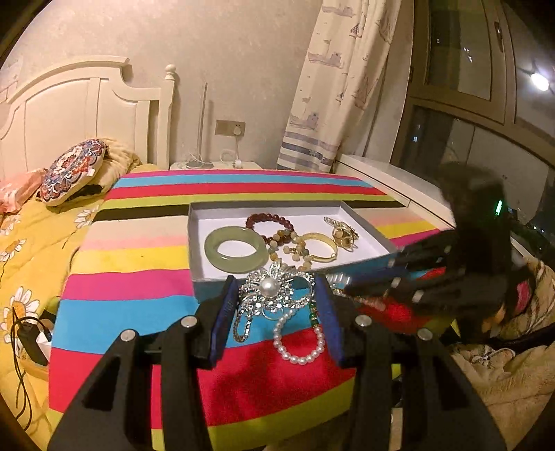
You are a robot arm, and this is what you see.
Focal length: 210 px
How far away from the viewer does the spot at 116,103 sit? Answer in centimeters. 72.4 centimeters
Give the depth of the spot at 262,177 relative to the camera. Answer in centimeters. 55.6 centimeters
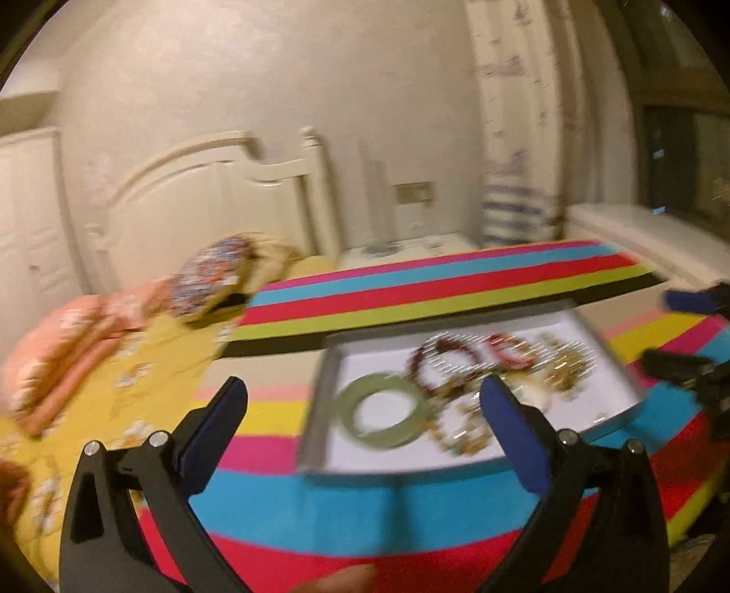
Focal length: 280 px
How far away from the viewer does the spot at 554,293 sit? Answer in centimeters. 34.6 centimeters
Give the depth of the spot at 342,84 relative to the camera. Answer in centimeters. 90.3 centimeters
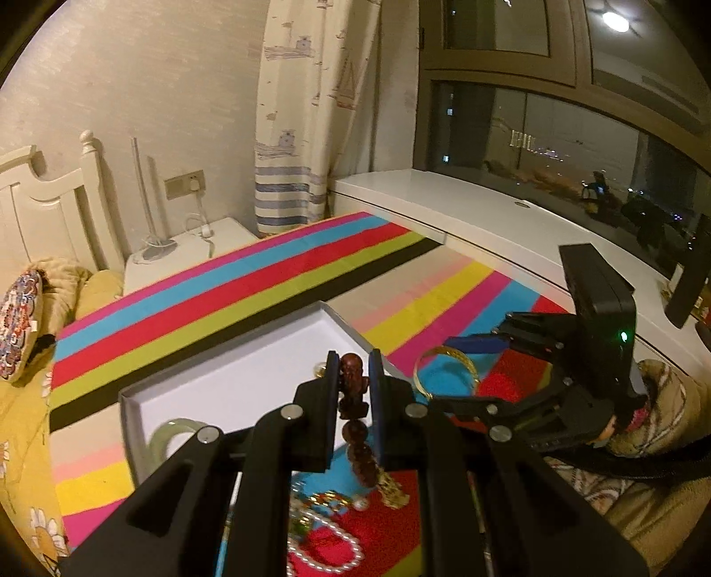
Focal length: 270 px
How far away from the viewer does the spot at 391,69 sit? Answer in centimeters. 68.6 centimeters
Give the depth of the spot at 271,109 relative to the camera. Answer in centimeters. 72.7 centimeters
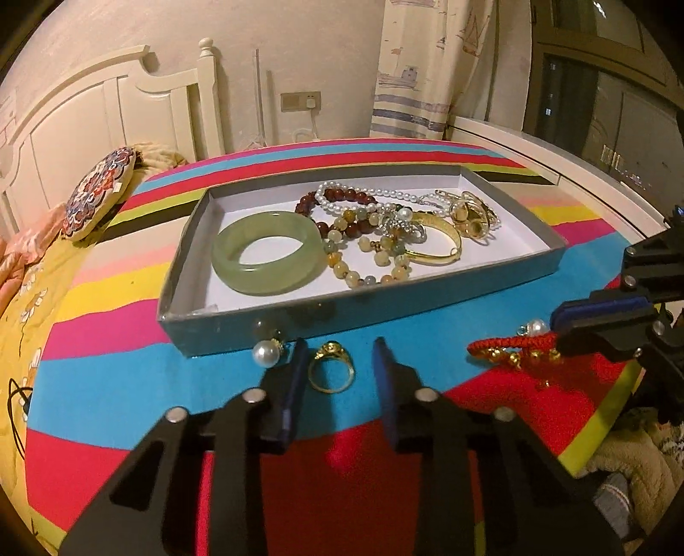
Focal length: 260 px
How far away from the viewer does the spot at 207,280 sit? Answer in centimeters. 16.6 centimeters
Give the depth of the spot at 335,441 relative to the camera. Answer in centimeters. 9.8 centimeters
